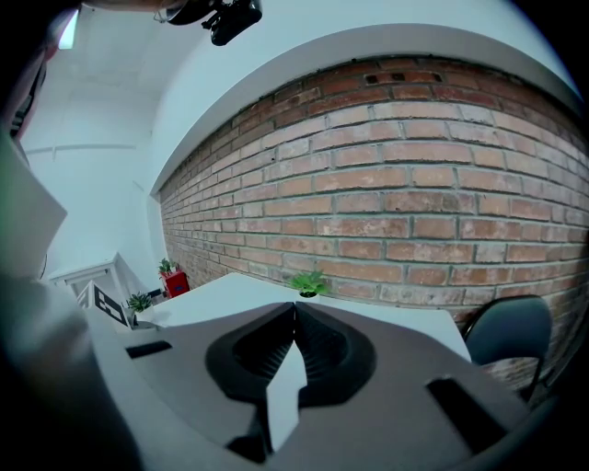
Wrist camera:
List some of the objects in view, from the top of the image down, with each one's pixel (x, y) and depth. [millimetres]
red box: [176, 283], 1015 mm
green potted plant: [309, 285], 338 mm

